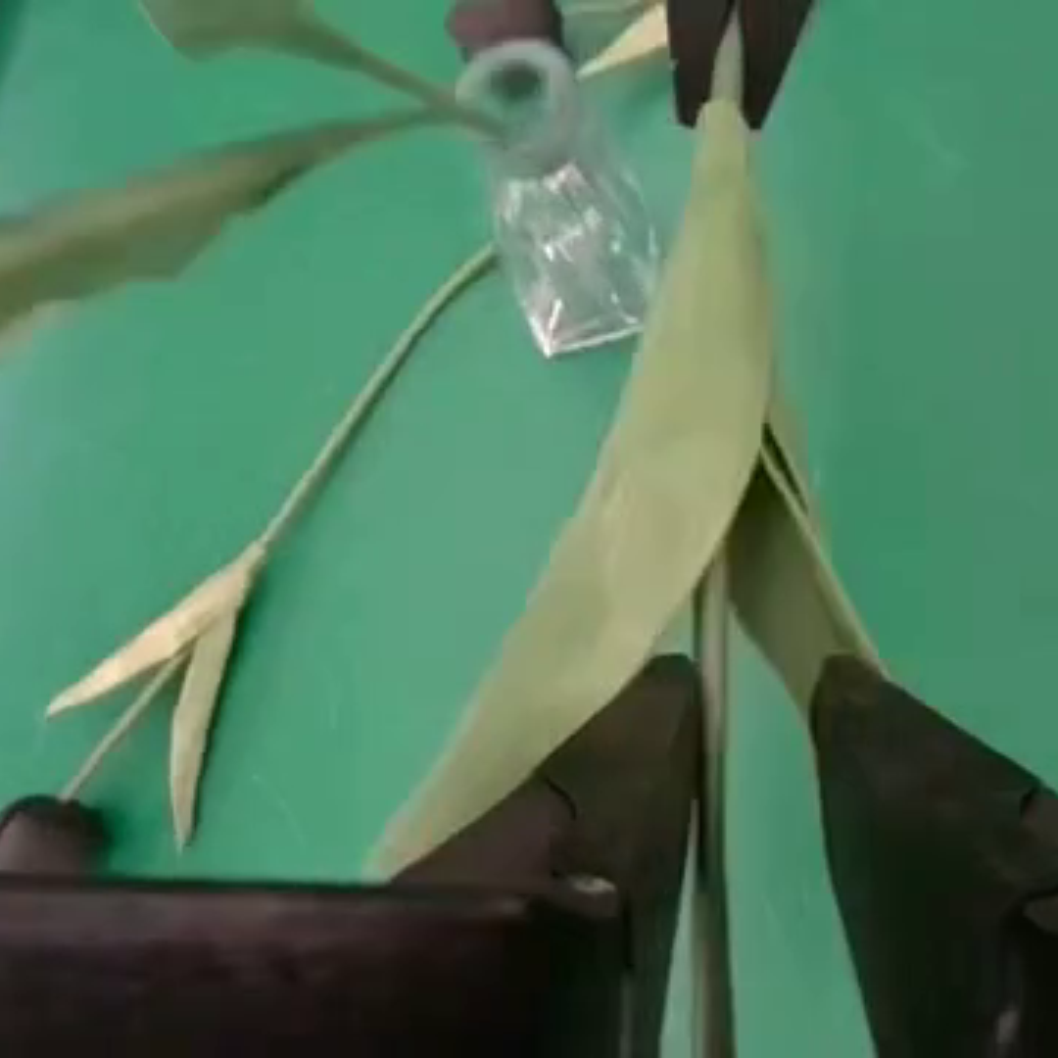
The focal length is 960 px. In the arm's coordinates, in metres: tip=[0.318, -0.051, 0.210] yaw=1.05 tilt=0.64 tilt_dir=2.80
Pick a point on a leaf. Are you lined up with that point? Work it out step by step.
Leaf: at (195, 706)
Going straight down, the gripper lands at: (775, 772)
Gap right in the image: about -0.212 m
Gap up in the image: about 0.025 m
Image right, in the arm's axes = (cos(yaw), sin(yaw)) = (cos(1.05), sin(1.05)) = (0.498, 0.867)
Image up, in the arm's axes = (-sin(yaw), cos(yaw)) = (-0.867, 0.498)
Move = gap right * image right + gap up * image up = -0.212 * (0.498, 0.867) + 0.025 * (-0.867, 0.498) = (-0.127, -0.171) m
Goal = tip + move = (0.318, -0.051) + (-0.127, -0.171) = (0.191, -0.222) m
Length of the move = sqrt((-0.127)^2 + (-0.171)^2) = 0.213 m
Lined up (within 0.02 m)? 0.213 >= 0.02, so no
